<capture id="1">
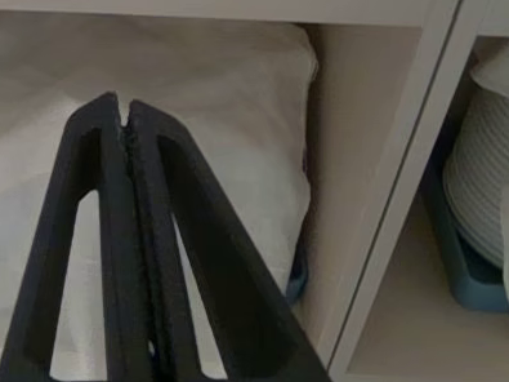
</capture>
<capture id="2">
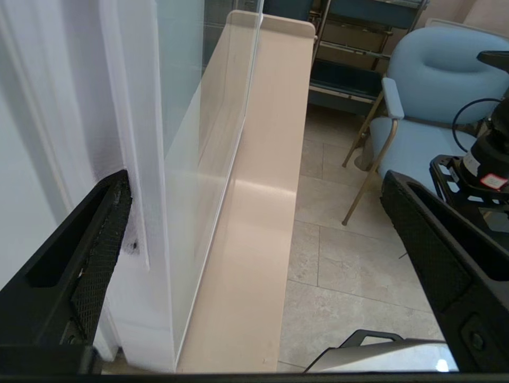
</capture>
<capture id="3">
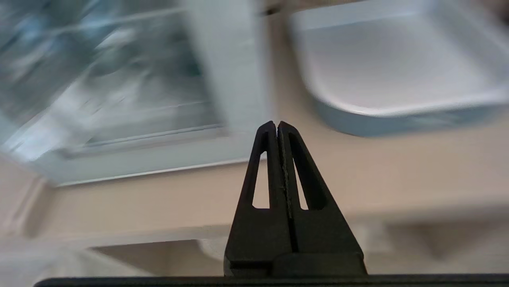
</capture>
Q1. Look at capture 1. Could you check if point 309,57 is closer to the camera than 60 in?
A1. yep

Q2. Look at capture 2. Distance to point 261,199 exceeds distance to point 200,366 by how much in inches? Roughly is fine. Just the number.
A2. 6

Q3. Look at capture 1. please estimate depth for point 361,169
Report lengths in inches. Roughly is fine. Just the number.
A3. 28

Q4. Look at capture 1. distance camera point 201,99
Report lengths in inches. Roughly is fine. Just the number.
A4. 31

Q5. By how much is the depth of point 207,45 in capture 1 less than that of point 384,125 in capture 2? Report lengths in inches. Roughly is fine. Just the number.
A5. 26

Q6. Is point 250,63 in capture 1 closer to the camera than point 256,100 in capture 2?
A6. nope

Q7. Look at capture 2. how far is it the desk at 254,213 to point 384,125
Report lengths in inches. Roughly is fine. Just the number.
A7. 47

